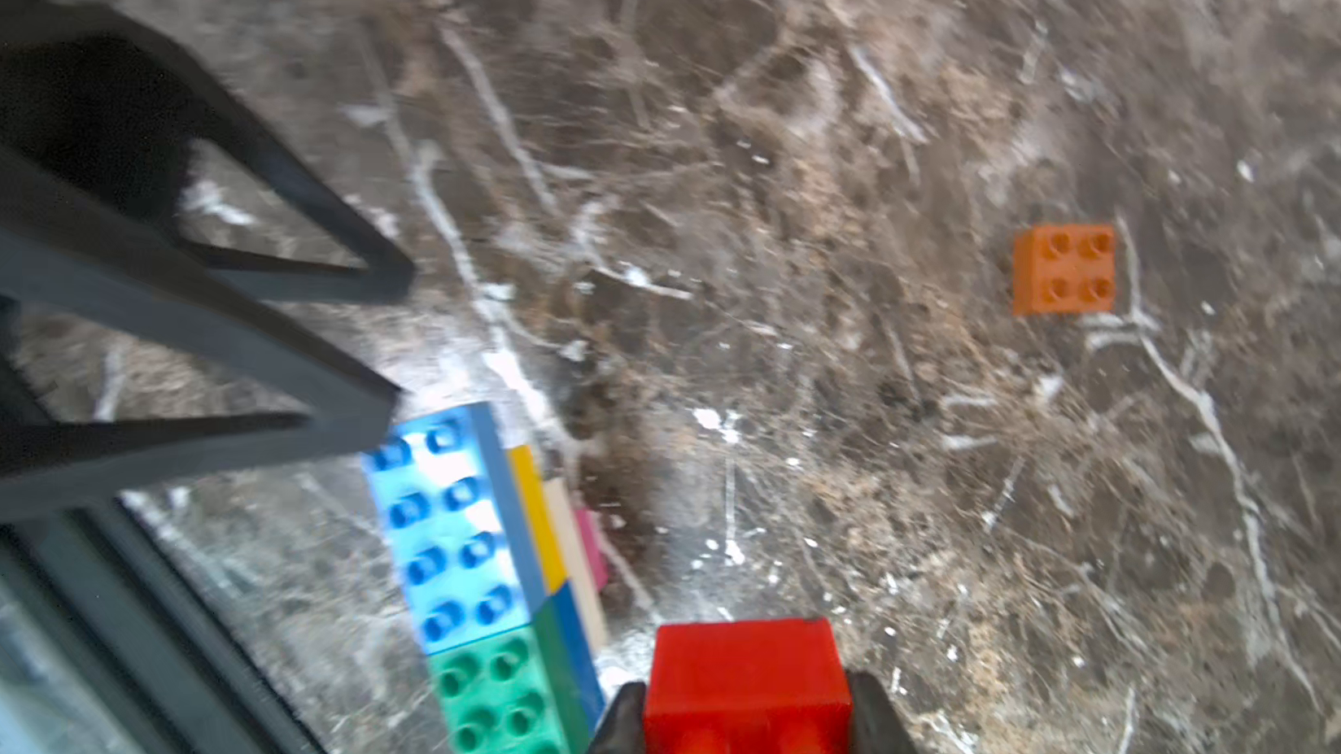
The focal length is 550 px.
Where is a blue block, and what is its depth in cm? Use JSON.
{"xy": [444, 492], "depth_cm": 15.9}
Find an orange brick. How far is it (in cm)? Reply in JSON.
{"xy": [1063, 259], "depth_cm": 21.7}
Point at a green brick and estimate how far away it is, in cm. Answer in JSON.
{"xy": [509, 733], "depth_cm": 16.1}
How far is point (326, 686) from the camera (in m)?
0.241
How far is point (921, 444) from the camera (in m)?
0.239
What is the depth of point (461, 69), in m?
0.228
